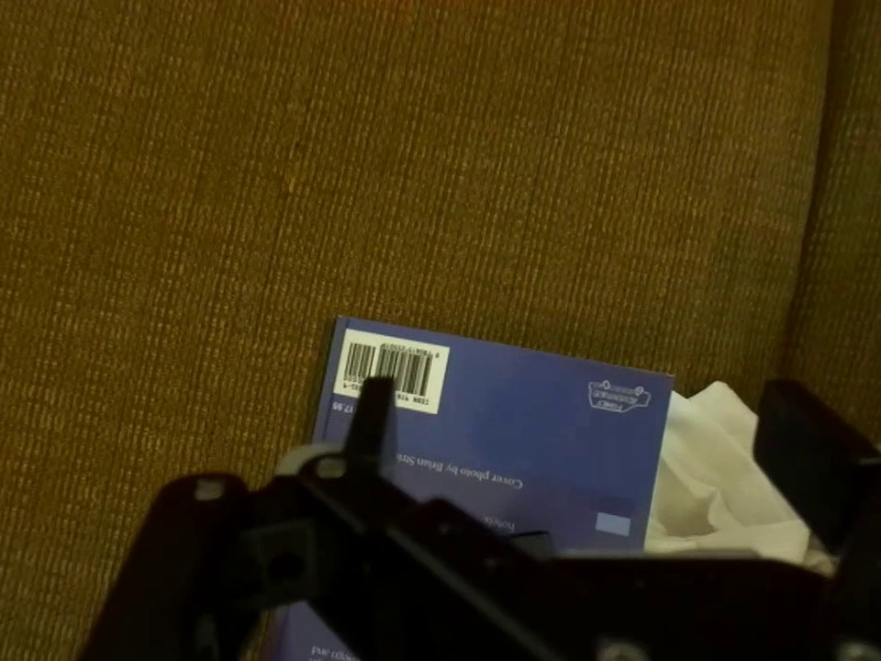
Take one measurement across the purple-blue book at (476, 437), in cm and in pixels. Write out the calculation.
True span ≈ 15.1 cm
Edges: (319, 408), (655, 471)
Span in pixels = sqrt((655 - 319)^2 + (471 - 408)^2) = 342 px
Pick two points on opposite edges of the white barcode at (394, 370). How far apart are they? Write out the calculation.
True span ≈ 5.0 cm
Edges: (340, 360), (442, 380)
Span in pixels = sqrt((442 - 340)^2 + (380 - 360)^2) = 104 px
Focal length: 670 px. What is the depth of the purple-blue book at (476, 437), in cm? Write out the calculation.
Distance = focal length * true span / span in pixels = 670 * 15.1 / 342 = 29.6 cm
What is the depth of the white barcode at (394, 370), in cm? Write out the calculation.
Distance = focal length * true span / span in pixels = 670 * 5.0 / 104 = 32.2 cm
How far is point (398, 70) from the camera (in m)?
0.33
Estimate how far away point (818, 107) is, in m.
0.35
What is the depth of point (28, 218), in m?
0.33
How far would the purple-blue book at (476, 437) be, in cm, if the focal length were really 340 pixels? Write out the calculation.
Distance = focal length * true span / span in pixels = 340 * 15.1 / 342 = 15.0 cm
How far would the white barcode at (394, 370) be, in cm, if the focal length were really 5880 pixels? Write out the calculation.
Distance = focal length * true span / span in pixels = 5880 * 5.0 / 104 = 282.7 cm
